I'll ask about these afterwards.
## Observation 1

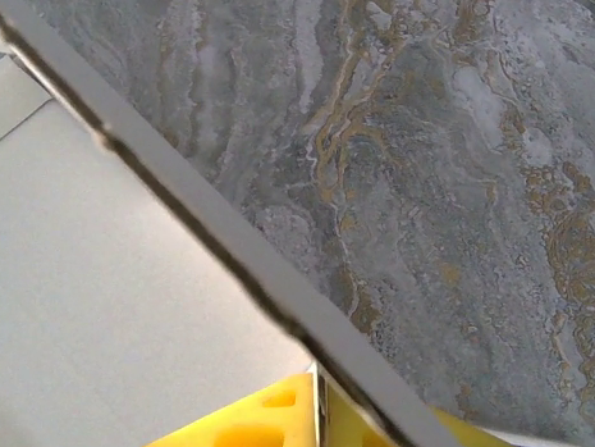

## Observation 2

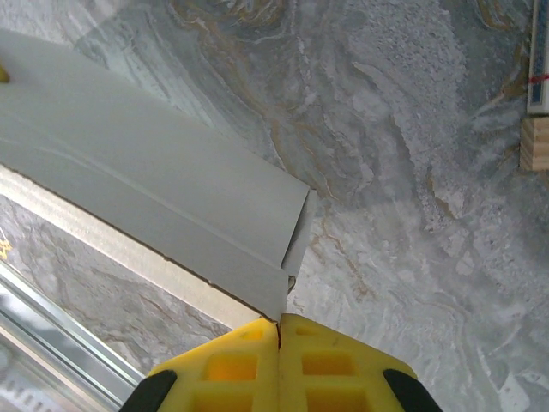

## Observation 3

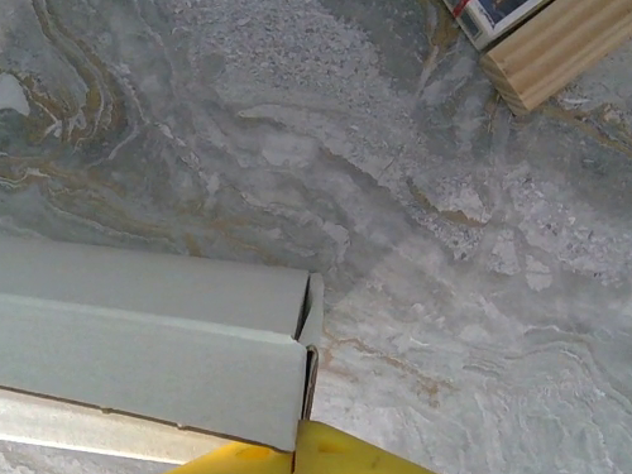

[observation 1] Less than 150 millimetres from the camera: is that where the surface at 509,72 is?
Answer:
no
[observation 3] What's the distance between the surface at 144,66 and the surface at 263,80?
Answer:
54 millimetres or so.
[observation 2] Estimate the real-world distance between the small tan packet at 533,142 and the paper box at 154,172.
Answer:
~203 millimetres
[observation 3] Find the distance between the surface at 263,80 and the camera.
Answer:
Looks like 221 millimetres.
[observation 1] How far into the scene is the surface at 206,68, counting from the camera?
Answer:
Looks like 241 millimetres.
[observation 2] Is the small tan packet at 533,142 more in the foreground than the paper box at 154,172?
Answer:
no
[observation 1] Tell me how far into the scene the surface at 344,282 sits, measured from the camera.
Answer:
213 millimetres.
